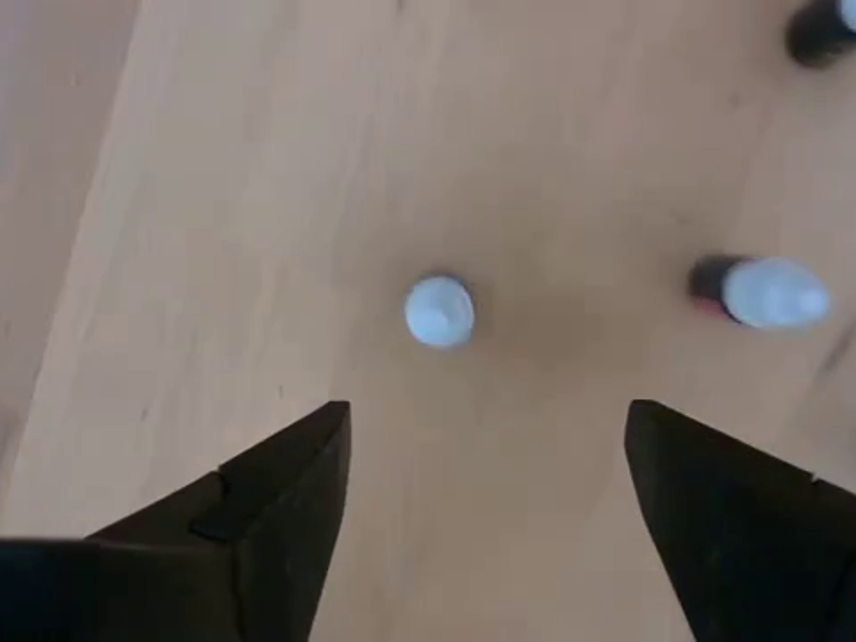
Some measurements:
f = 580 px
Report the horizontal and vertical correction that brings the gripper in line with the white cylinder near column 776, row 296.
a) right by 3 in and up by 1 in
b) left by 3 in and up by 1 in
=> a
Camera distance of the white cylinder near column 776, row 296?
a) 6 in
b) 3 in
=> a
